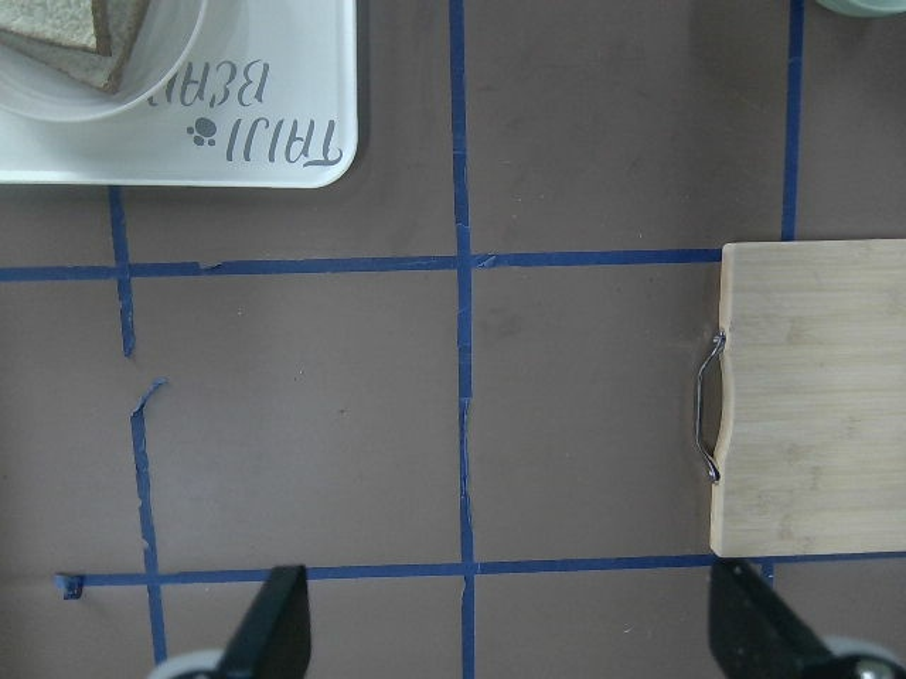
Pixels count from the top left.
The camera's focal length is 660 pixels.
Looking at this wrist-camera photo, should the end effector go up or down to be pointed right at the bread at (x=99, y=71)?
Move the hand up.
Along the tool's pointing axis, how far past the tip is the bread at (x=99, y=71)? Round it.
Roughly 29 cm.
The bread at (x=99, y=71) right of the gripper?
No.
